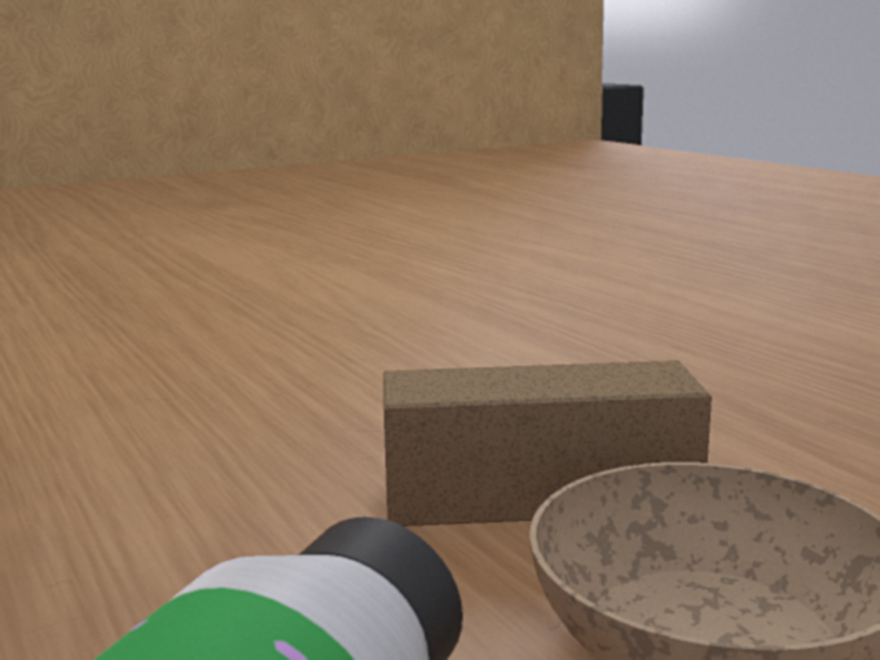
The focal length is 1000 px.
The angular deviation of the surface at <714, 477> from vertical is 9 degrees.
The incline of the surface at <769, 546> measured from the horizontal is 54 degrees.
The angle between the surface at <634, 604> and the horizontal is 0 degrees.
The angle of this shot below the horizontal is 17 degrees.
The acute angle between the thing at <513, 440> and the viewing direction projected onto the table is 87 degrees.
